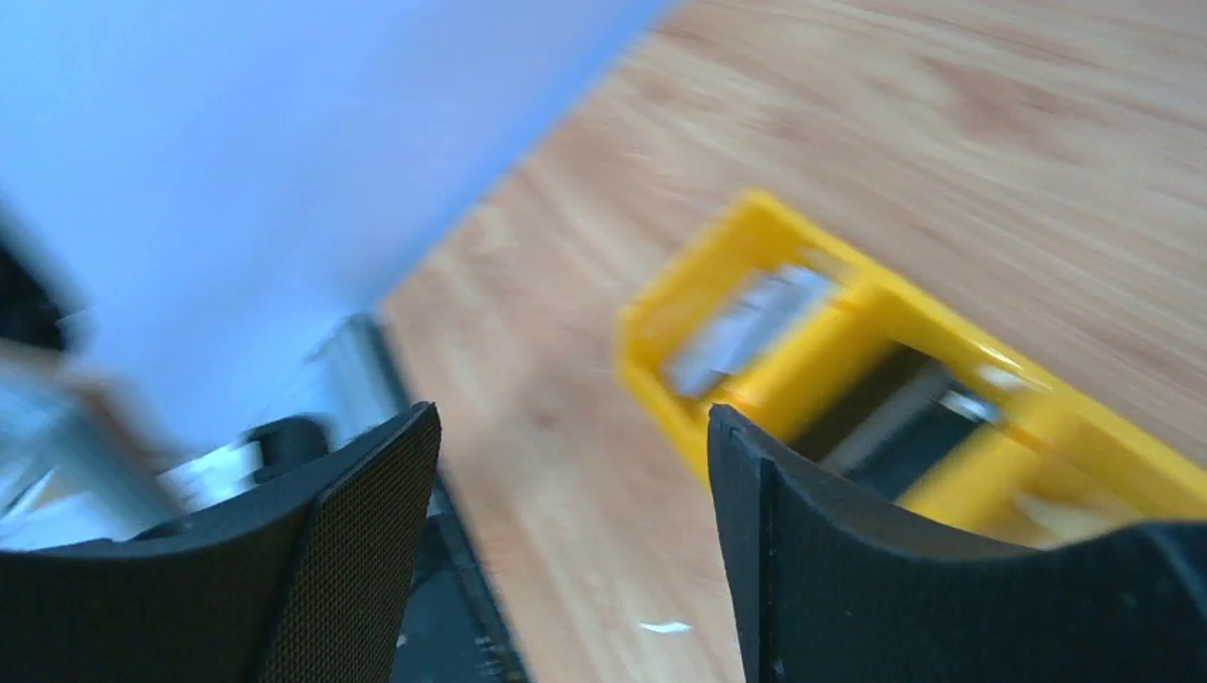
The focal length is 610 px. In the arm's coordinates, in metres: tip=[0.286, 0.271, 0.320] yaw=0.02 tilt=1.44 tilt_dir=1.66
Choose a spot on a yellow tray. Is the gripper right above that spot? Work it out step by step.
Yellow tray: at (1066, 454)
Going straight down, the gripper lands at: (833, 598)
Offset right in the image ~ 0.134 m
Offset up in the image ~ 0.046 m
Image right, in the arm's axes = (cos(yaw), sin(yaw)) = (cos(0.02), sin(0.02)) = (1.000, 0.020)
Image up, in the arm's axes = (-sin(yaw), cos(yaw)) = (-0.020, 1.000)
Move = offset right * image right + offset up * image up = 0.134 * (1.000, 0.020) + 0.046 * (-0.020, 1.000) = (0.133, 0.049) m
New position = tip + move = (0.286, 0.271) + (0.133, 0.049) = (0.419, 0.320) m
Distance to move = sqrt(0.133**2 + 0.049**2) = 0.142 m
Lined up (within 0.02 m)? 0.142 >= 0.02, so no
